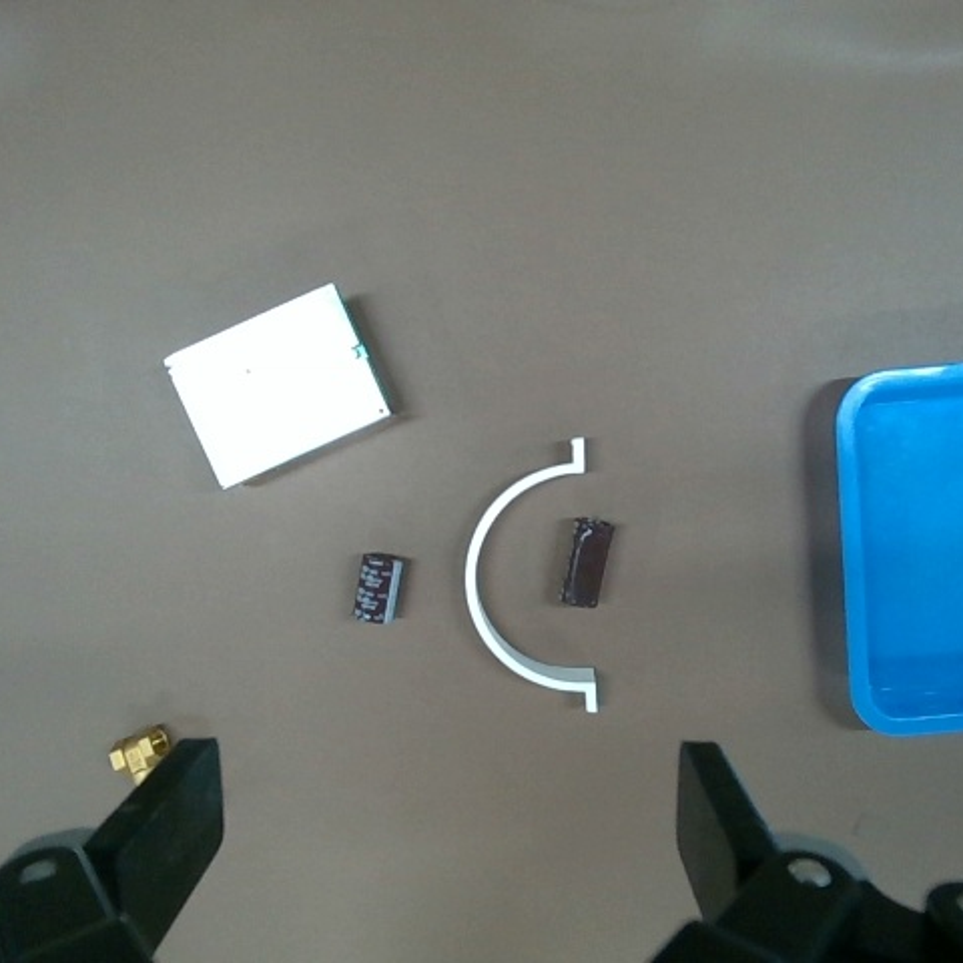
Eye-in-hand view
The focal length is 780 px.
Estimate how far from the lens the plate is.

534mm

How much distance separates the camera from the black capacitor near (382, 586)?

557mm

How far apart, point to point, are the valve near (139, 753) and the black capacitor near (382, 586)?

225mm

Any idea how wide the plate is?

131mm

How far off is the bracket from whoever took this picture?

558mm

